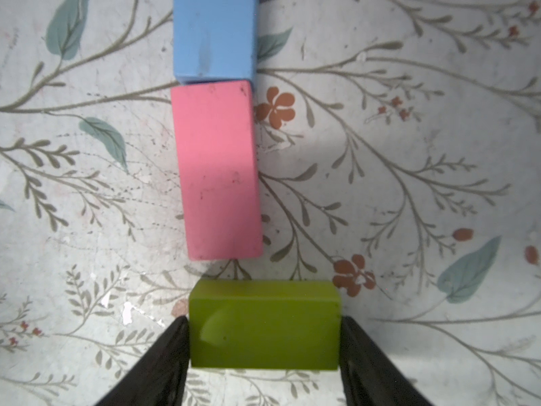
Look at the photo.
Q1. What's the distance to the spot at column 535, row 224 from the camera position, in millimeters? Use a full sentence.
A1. The range from the camera to the spot at column 535, row 224 is 100 millimeters.

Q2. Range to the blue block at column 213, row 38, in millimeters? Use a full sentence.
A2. The distance from the camera to the blue block at column 213, row 38 is 77 millimeters.

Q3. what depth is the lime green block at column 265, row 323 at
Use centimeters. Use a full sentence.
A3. Seen from the camera, the lime green block at column 265, row 323 lies at a depth of 9.0 centimeters.

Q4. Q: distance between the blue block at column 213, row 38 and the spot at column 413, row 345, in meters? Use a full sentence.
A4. The actual distance between the blue block at column 213, row 38 and the spot at column 413, row 345 is close to 0.146 meters.

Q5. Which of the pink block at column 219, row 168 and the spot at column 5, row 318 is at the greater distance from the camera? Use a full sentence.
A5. Comparing how far the pink block at column 219, row 168 and the spot at column 5, row 318 are from the camera, the farther is the spot at column 5, row 318.

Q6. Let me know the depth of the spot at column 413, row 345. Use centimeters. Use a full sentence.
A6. The estimated depth of the spot at column 413, row 345 from the camera is 10.7 centimeters.

